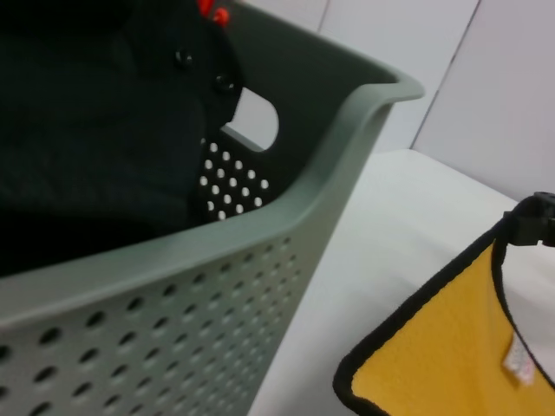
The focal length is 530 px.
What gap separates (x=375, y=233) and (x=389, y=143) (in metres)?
0.326

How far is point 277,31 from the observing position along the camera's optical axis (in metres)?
0.254

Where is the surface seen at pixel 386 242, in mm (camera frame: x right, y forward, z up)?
(111, 514, -31)

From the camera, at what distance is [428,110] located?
85.9 centimetres

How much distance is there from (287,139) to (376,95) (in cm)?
10.6

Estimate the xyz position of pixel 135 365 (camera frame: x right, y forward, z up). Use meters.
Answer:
(-0.037, 0.145, -0.042)

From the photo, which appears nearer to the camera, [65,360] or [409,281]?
[65,360]

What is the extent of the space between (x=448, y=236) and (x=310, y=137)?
38.1 centimetres

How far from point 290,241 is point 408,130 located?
0.711 metres

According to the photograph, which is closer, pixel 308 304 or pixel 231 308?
pixel 231 308

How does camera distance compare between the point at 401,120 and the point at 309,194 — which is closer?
the point at 309,194

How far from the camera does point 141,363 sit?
0.483ft

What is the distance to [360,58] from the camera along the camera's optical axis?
0.225 metres

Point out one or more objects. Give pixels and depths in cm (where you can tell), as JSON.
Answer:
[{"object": "box", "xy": [261, 261], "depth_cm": 17.2}, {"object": "towel", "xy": [442, 355]}]

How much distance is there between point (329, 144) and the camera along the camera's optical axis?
0.158 metres

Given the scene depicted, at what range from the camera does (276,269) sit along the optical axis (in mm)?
187

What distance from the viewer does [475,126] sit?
833 millimetres

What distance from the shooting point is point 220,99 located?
0.260 metres
